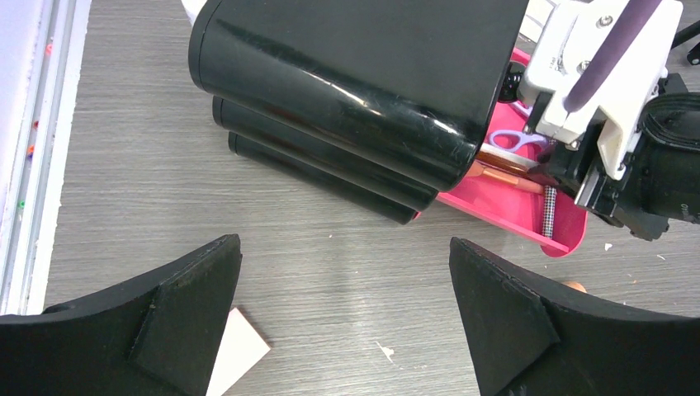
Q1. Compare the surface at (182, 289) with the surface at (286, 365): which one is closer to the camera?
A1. surface at (182, 289)

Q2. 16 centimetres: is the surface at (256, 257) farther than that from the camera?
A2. Yes.

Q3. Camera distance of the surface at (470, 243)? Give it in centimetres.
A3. 13.1

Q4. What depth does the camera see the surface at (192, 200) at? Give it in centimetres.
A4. 36.7

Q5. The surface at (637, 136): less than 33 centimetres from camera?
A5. Yes.

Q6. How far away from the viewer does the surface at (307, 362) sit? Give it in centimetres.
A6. 33.9

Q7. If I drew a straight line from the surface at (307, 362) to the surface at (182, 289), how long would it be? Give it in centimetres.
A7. 27.5

